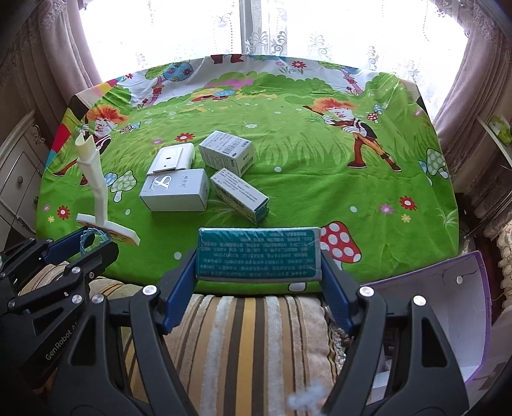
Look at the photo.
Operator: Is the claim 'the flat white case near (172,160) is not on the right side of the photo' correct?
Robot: yes
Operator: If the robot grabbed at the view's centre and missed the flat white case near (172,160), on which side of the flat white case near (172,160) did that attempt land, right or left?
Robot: right
